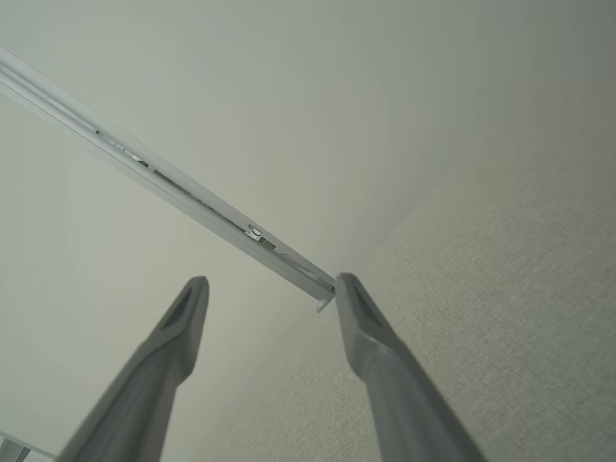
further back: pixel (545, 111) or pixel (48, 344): pixel (48, 344)
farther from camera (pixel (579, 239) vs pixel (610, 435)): pixel (579, 239)
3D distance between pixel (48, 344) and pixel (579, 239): 105.2 centimetres
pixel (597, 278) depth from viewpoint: 20.4 centimetres
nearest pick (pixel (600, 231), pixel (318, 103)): pixel (600, 231)
